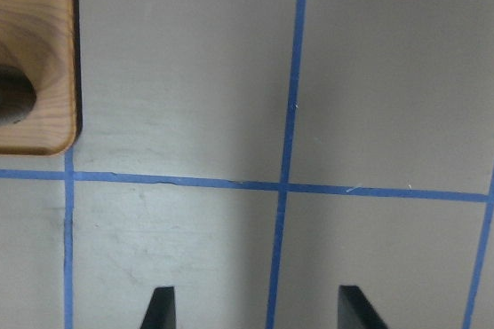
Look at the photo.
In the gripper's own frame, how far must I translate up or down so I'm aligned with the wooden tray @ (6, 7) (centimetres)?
For the arm to point straight at the wooden tray @ (6, 7), its up/down shift in the end effector's frame is 18.7 centimetres up.
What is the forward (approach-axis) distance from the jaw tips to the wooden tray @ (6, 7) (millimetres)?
286 millimetres from the fingertips.
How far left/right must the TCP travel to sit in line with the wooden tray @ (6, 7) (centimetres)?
23.8 centimetres left to line up with the wooden tray @ (6, 7).
